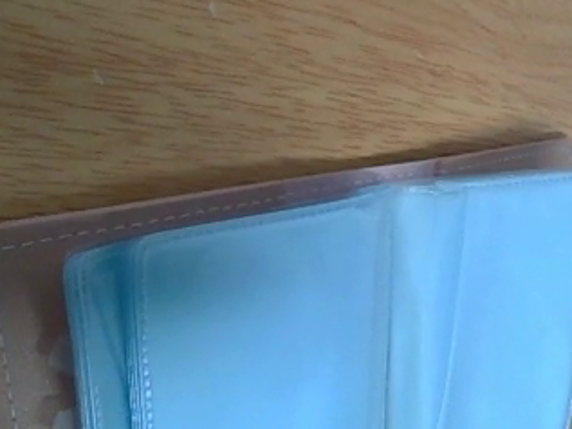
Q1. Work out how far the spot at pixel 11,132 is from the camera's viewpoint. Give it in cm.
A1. 10.7 cm

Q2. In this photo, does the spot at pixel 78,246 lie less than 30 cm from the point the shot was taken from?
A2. yes

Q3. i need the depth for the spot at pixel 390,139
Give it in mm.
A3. 154 mm

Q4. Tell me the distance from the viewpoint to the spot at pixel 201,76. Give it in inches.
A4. 4.9 in

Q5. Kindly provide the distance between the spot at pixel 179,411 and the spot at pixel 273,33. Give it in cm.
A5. 7.0 cm

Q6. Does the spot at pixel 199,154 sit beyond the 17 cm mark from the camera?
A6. no

